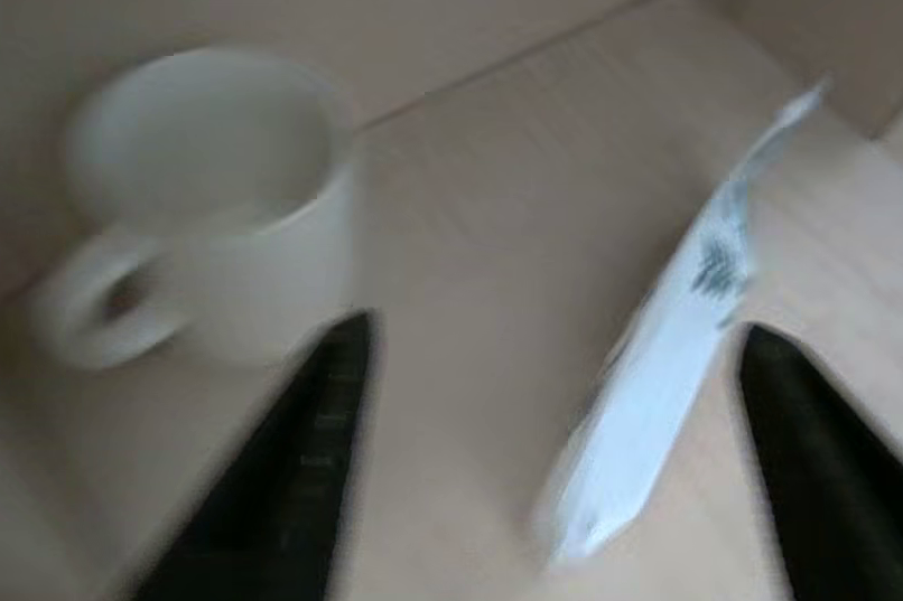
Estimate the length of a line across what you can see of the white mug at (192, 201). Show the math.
Real span ≈ 11.2 cm
Opposite edges: (192, 50), (192, 346)
Apparent span = 346 - 50 = 296 px
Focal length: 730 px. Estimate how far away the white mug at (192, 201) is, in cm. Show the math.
Depth = focal length * real span / apparent span = 730 * 11.2 / 296 = 27.6 cm
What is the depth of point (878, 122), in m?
0.432
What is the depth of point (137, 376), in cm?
29.7
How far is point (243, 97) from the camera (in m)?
0.279
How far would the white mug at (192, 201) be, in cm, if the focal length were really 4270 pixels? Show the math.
Depth = focal length * real span / apparent span = 4270 * 11.2 / 296 = 161.6 cm
